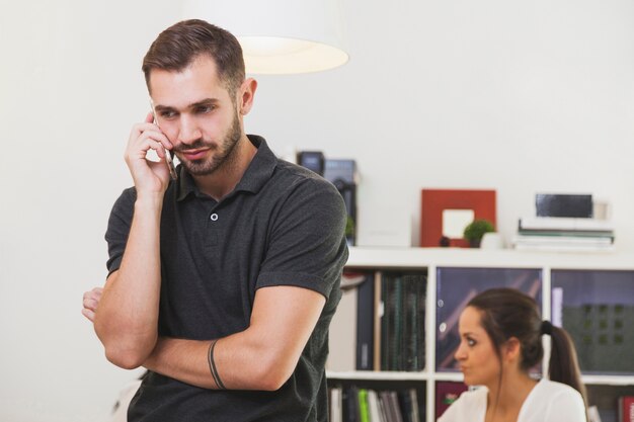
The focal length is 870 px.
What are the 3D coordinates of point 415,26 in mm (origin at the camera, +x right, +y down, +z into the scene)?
(424, -791, 3736)

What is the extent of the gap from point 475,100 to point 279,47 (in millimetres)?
1722

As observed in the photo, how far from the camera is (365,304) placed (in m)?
3.35

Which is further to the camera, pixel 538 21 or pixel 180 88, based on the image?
pixel 538 21

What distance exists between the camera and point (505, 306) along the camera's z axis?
310 centimetres

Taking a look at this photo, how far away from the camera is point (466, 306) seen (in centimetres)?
324

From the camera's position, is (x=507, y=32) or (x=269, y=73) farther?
(x=507, y=32)

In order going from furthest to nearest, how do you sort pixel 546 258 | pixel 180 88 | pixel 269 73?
1. pixel 546 258
2. pixel 269 73
3. pixel 180 88

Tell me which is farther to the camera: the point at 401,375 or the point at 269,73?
the point at 401,375

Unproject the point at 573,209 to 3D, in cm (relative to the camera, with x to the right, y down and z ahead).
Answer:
(99, 0, 335)

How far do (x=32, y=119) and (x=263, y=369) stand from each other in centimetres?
244

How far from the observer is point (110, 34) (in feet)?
12.3

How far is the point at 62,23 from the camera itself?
369 cm

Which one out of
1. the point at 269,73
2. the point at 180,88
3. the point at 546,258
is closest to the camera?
the point at 180,88

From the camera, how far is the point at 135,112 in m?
3.72

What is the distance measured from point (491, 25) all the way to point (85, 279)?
203cm

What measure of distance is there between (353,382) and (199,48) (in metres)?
2.03

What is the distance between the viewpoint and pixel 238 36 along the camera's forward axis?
1.95 metres

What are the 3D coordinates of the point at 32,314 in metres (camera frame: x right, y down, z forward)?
(-1.18, 0.43, 3.62)

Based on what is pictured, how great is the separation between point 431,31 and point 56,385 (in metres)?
2.18

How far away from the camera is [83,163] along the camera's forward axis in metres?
3.67

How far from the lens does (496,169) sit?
12.1 feet

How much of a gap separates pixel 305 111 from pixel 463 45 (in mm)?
731
